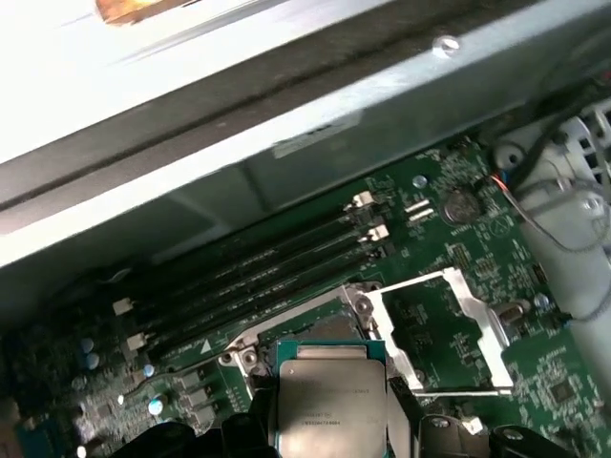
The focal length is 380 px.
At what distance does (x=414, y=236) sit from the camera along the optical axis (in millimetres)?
225

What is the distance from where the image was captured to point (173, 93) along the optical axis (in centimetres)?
7.4

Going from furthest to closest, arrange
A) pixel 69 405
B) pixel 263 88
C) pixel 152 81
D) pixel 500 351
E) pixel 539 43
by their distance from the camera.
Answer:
pixel 152 81
pixel 69 405
pixel 500 351
pixel 539 43
pixel 263 88

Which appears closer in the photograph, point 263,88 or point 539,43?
point 263,88

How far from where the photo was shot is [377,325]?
0.21 meters

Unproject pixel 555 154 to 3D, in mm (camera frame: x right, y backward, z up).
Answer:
(168, -252, 54)

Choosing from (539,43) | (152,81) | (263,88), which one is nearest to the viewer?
(263,88)

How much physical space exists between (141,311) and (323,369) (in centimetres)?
12.0

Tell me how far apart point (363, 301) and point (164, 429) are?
133 millimetres

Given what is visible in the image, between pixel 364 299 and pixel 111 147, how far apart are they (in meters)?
0.17

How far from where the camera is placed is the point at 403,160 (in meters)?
0.23

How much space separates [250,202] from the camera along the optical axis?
173 millimetres

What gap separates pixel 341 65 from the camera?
0.08 meters

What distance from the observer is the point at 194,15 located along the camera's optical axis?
0.26 meters

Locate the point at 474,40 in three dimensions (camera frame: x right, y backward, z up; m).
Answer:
(0.035, -0.078, 0.040)

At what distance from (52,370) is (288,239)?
15.5 centimetres

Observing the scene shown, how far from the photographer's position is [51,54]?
0.25 m

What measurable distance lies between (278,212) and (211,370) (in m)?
0.10

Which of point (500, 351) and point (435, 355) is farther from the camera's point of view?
point (435, 355)

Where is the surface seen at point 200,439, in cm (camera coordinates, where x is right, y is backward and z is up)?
(-2.9, -10.1, -5.6)

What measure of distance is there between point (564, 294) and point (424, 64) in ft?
0.74

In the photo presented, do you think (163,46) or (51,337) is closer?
(51,337)

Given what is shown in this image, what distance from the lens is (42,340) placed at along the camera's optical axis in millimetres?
214
